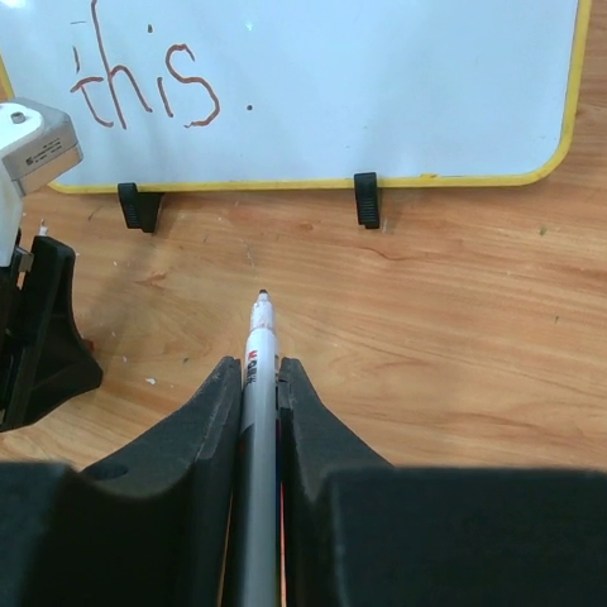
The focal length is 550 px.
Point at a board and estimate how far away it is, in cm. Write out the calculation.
Pixel: (235, 94)
Endpoints: (19, 96), (576, 96)
Size in pixels = 576 − 19 = 557 px
Physical size ≈ 33.5 cm
Depth = focal length × physical size ÷ size in pixels = 550 × 33.5 ÷ 557 = 33.1 cm
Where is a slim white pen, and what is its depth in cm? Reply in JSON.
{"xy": [257, 436], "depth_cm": 11.1}
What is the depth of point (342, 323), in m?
0.32
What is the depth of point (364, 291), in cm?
32.8
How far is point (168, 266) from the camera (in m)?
0.37
